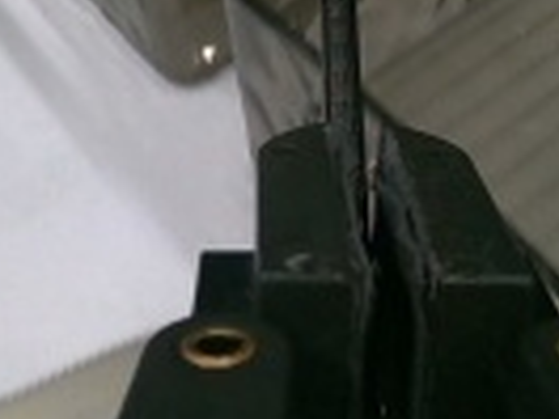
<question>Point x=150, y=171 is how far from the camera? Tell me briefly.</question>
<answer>Looks like 253mm.</answer>
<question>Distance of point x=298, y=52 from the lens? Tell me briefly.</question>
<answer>173mm from the camera.</answer>
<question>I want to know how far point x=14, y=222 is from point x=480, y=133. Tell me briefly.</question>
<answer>Somewhere around 128mm.</answer>
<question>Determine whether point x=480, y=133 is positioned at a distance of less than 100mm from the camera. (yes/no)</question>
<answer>No.</answer>
